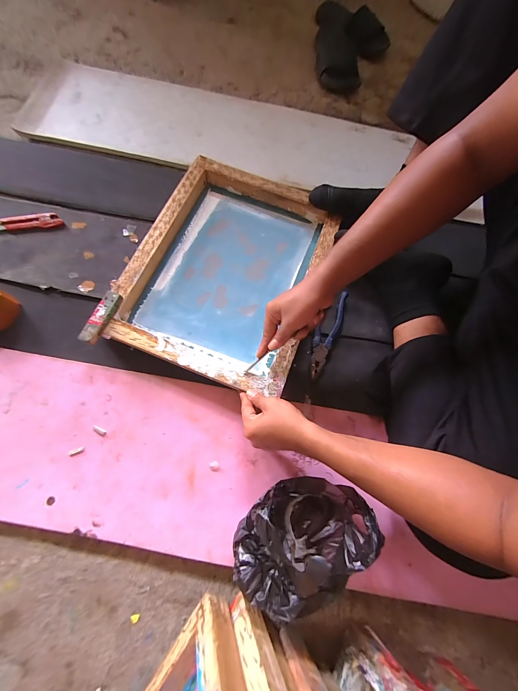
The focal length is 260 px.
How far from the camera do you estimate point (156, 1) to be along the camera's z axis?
0.817 meters

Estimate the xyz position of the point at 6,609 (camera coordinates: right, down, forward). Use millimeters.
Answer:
(-385, 403, 393)

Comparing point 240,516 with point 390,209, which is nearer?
point 390,209

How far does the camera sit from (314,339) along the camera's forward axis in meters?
0.512

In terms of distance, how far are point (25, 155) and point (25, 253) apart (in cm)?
26.6

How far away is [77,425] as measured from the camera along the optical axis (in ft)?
1.510

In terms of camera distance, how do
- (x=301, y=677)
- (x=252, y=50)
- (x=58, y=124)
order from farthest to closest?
(x=252, y=50), (x=58, y=124), (x=301, y=677)

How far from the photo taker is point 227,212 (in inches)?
23.67

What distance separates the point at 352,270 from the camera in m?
0.376

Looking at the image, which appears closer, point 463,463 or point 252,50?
point 463,463

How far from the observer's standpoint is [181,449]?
45.7 cm

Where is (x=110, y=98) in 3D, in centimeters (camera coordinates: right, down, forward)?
(-40.0, -66.7, 69.4)

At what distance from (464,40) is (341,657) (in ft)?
2.923

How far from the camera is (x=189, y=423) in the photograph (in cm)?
47.1

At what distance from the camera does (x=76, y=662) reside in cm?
37.8

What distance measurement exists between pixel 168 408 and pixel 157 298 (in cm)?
22.8

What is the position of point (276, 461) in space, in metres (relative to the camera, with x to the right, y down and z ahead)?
(0.031, 0.208, 0.460)

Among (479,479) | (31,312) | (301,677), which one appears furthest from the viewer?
(31,312)

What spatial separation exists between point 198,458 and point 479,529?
38.2cm

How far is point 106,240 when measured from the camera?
22.37 inches

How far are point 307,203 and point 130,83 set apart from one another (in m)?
0.619

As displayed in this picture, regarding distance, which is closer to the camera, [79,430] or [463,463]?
[463,463]

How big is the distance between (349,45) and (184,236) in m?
0.775
